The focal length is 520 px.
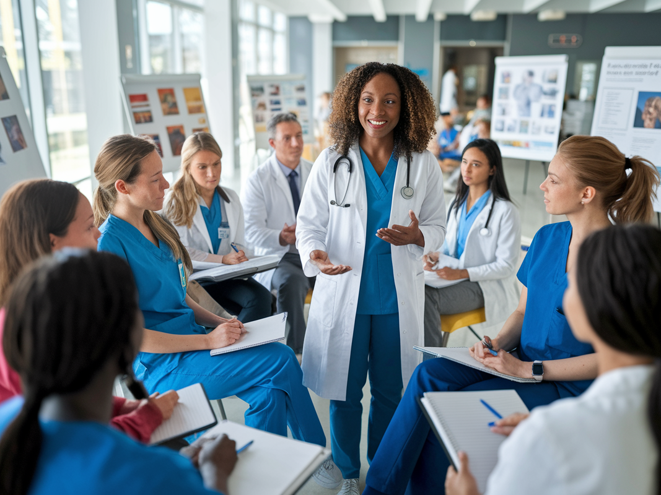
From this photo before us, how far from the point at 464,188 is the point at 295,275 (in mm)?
1084

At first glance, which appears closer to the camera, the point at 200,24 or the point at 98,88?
the point at 98,88

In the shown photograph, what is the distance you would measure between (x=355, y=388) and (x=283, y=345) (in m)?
0.39

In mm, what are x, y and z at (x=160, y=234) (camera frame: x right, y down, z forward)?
(-624, -46, 1923)

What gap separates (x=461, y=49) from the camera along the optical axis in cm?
1589

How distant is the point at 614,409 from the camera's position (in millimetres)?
788

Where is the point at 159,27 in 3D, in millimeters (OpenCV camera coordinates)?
(-2362, -3043, 7257)

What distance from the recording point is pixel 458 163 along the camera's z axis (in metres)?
7.78

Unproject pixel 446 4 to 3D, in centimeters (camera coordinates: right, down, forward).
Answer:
(262, -549, 1183)

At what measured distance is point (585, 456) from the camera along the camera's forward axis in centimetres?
77

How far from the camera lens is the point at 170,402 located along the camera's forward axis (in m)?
1.25

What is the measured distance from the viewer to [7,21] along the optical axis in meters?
4.40

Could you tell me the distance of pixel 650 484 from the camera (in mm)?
797

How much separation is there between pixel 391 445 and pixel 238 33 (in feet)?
28.2

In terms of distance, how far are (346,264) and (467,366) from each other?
58 cm

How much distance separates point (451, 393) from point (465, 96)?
16605 millimetres

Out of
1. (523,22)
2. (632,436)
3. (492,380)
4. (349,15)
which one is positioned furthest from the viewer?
(349,15)

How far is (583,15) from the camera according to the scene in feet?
37.4

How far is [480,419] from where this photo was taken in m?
1.20

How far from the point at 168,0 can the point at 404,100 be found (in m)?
6.44

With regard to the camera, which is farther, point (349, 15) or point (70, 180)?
point (349, 15)

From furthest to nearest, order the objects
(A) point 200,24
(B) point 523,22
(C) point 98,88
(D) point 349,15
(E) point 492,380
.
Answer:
(D) point 349,15 → (B) point 523,22 → (A) point 200,24 → (C) point 98,88 → (E) point 492,380

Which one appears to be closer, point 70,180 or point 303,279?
point 303,279
